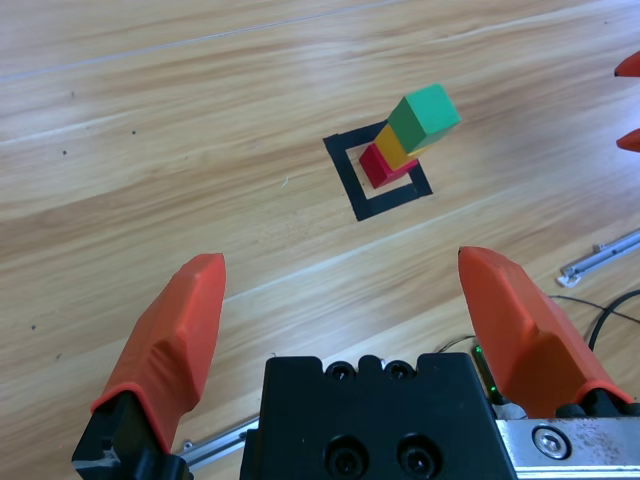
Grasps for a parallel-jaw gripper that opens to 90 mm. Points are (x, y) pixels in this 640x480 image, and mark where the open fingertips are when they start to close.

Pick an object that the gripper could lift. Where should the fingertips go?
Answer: [[411, 87], [432, 164]]

